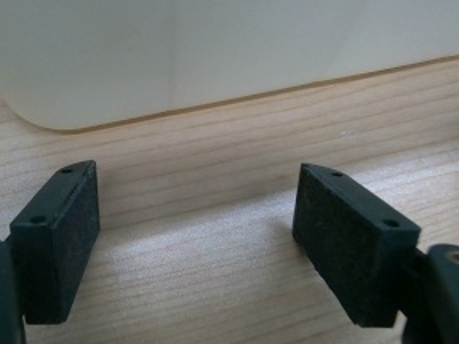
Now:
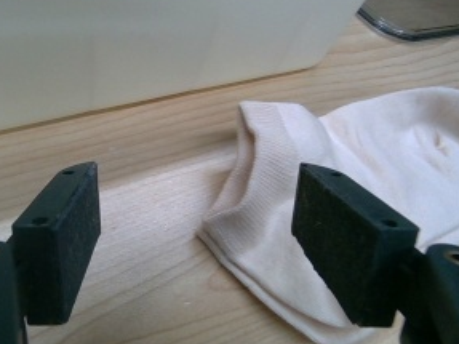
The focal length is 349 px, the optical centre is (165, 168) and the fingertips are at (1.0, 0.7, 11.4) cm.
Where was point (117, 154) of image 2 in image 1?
[353, 141]
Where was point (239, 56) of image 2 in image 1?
out of view
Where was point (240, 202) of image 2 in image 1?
out of view
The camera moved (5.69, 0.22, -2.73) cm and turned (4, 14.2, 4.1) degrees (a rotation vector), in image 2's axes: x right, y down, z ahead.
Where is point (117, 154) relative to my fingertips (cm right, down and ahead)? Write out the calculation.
In image 1: (353, 141)
Lens distortion: small
Without the rotation = (353, 141) rotated by (-4, -14.2, -4.1) degrees = (251, 158)
Parallax in x = 251 − 117 = 134 px
Pixels from centre = 251 − 165 = 86 px
Depth = (focal length × move right − pixels from centre × move ahead) ÷ parallax = (349 × 5.69 − 86 × (-2.73)) ÷ 134 = (1985.81 − (-234.78)) ÷ 134 = 2220.59 ÷ 134 = 16.6 cm
Right of the camera = (x − centre x) × depth ÷ focal length = (117 − 165) × 16.6 ÷ 349 = -2.3 cm
Down from the camera = (y − centre y) × depth ÷ focal length = (154 − 168) × 16.6 ÷ 349 = -0.7 cm
Offset = (right, down, depth) − fingertips = (-2.3, -0.7, 16.6) − (1.0, 0.7, 11.4) = (-3.3, -1.4, 5.2) cm
Between the fingers? no
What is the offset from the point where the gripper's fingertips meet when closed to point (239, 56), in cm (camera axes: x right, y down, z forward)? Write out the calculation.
In image 1: out of view, so can't triangulate
Estimated depth ≈ 18.2 cm
Right of the camera = (x − centre x) × depth ÷ focal length = (239 − 165) × 18.2 ÷ 349 = 3.9 cm
Down from the camera = (y − centre y) × depth ÷ focal length = (56 − 168) × 18.2 ÷ 349 = -5.8 cm
Offset = (right, down, depth) − fingertips = (3.9, -5.8, 18.2) − (1.0, 0.7, 11.4) = (2.9, -6.5, 6.8) cm
Between the fingers? no
